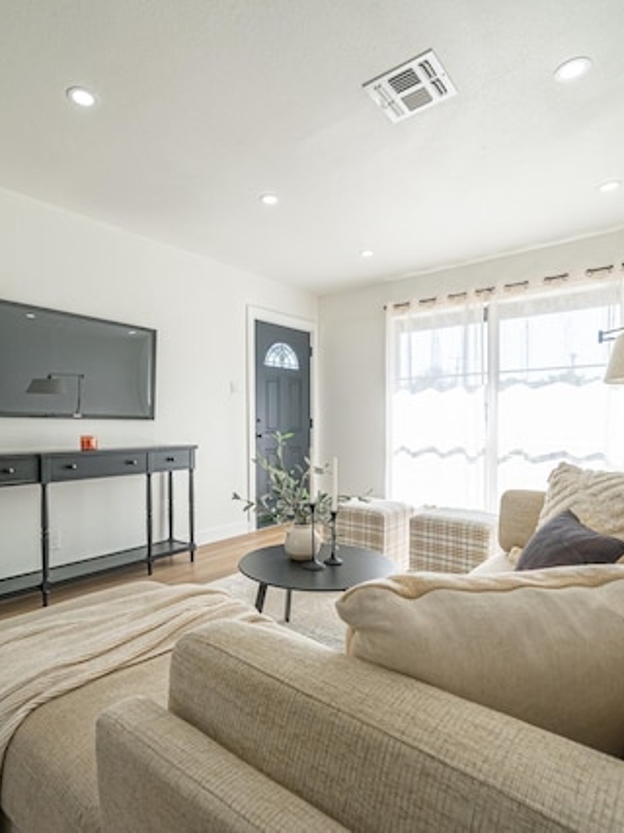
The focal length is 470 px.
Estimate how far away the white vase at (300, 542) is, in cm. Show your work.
Edges: (283, 541), (322, 541)
Actual span ≈ 18.7 cm
Apparent span = 322 − 283 = 39 px
Distance from the camera = focal length × actual span / apparent span = 470 × 18.7 / 39 = 225.4 cm
